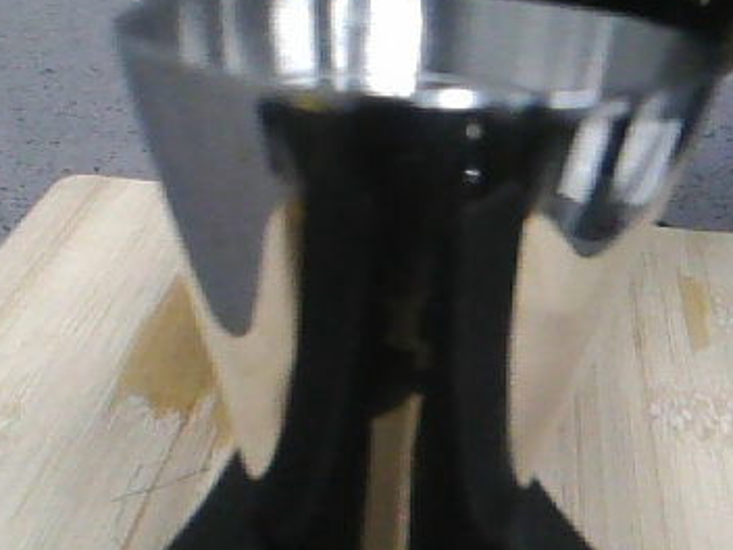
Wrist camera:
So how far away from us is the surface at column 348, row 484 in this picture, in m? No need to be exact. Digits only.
0.08
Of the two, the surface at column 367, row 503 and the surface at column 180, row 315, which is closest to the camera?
surface at column 367, row 503
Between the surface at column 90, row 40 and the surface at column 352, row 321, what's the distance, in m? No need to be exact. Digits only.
0.44
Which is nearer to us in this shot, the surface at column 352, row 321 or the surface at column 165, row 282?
surface at column 352, row 321
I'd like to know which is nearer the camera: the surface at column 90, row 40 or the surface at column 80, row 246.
surface at column 80, row 246
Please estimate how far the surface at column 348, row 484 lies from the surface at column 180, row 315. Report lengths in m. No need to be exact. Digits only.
0.20
